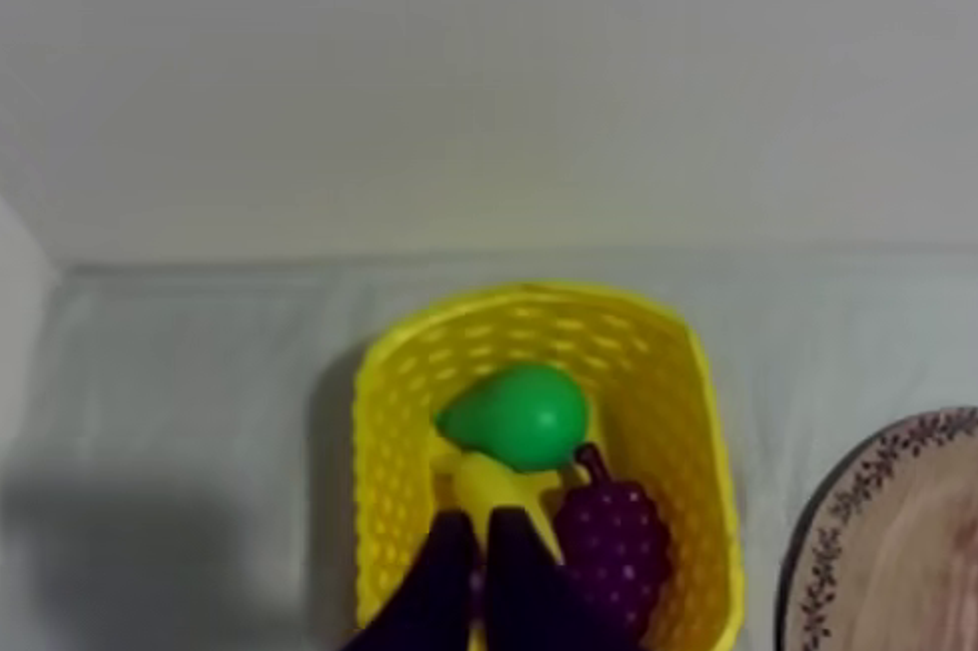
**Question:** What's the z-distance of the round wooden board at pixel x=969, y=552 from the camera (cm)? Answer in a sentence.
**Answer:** From the lens, the round wooden board at pixel x=969, y=552 is about 42 cm away.

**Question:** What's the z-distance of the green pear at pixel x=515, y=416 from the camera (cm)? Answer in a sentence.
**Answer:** From the lens, the green pear at pixel x=515, y=416 is about 43 cm away.

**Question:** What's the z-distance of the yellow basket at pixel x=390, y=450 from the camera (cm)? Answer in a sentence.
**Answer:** From the lens, the yellow basket at pixel x=390, y=450 is about 42 cm away.

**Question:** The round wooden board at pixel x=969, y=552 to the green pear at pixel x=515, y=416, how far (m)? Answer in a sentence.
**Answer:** The real-world distance between the round wooden board at pixel x=969, y=552 and the green pear at pixel x=515, y=416 is approximately 0.33 m.

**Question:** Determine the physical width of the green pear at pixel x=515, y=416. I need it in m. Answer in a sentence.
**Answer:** For the green pear at pixel x=515, y=416, the width is 0.08 m.

